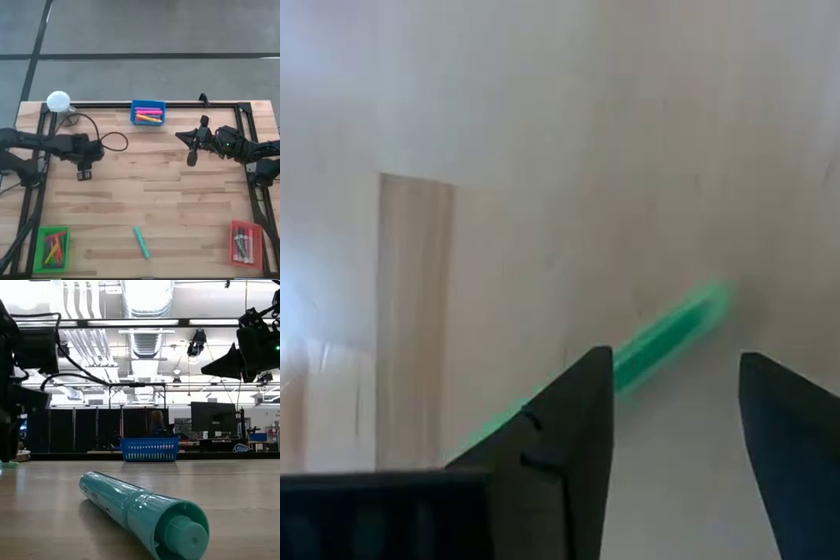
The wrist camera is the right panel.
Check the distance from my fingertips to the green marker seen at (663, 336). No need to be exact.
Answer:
1 cm.
